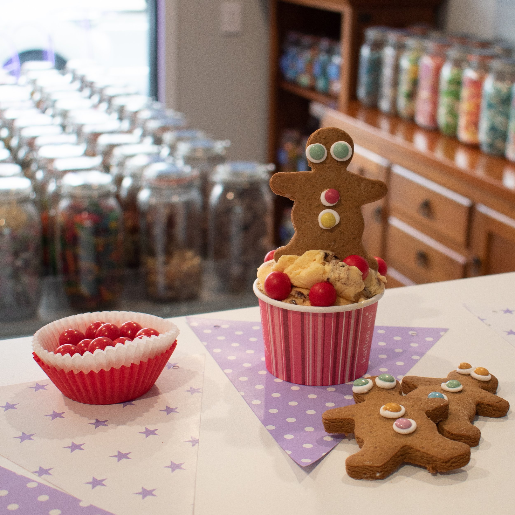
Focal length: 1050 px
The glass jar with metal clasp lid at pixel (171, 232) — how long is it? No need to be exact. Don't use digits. Seventeen centimetres.
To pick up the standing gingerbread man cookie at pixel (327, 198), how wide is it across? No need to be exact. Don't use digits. Eight centimetres.
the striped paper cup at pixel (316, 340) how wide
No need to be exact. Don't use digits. Eight centimetres.
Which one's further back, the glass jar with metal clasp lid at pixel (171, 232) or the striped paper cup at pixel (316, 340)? The glass jar with metal clasp lid.
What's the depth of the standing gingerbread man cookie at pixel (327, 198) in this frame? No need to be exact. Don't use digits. Seventy-five centimetres.
